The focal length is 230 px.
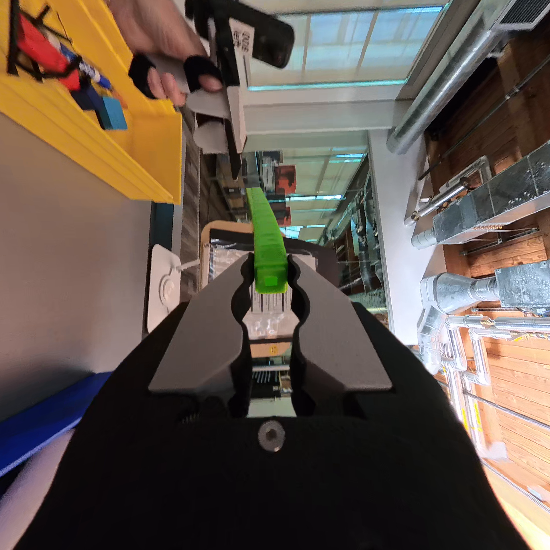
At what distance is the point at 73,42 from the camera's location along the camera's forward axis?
14.03 inches

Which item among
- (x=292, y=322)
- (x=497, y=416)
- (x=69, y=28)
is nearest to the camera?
(x=69, y=28)

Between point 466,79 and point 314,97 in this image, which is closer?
point 466,79

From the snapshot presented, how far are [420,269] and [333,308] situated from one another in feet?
10.952

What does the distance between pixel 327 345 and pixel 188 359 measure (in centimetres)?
4.4

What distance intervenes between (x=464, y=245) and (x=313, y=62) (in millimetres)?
2906

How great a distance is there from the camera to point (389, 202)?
3.061 meters

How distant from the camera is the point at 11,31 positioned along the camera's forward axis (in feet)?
0.702

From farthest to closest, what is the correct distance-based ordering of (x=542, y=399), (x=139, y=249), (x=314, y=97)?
(x=314, y=97) > (x=542, y=399) > (x=139, y=249)

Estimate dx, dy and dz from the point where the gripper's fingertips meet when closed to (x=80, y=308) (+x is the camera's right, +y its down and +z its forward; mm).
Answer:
(-301, 66, 206)

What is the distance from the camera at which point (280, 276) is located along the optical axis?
0.427 feet

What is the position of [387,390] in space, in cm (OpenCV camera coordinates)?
(3.1, 3.2, 6.3)

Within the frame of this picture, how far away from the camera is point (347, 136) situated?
339.9 cm

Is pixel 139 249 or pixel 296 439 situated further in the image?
pixel 139 249

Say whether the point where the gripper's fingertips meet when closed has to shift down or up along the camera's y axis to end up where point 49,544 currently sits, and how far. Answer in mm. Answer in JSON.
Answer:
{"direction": "down", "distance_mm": 58}

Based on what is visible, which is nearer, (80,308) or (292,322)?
(80,308)

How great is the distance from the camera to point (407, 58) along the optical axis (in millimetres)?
2724

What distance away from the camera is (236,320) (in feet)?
0.289

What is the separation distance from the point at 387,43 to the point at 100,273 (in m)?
3.695

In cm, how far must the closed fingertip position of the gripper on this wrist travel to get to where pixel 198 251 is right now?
310.2

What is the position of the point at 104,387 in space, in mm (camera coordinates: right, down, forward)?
(-47, 31, 64)

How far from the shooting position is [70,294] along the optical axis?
34.1cm

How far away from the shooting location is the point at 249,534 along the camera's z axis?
38mm

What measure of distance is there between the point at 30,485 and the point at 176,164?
20.54 inches

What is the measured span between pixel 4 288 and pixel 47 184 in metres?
0.148

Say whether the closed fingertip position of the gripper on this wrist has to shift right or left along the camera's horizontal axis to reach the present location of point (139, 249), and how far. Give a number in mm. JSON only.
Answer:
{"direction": "left", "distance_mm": 303}

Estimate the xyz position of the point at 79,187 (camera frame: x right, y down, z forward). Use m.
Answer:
(-0.307, -0.137, 0.362)
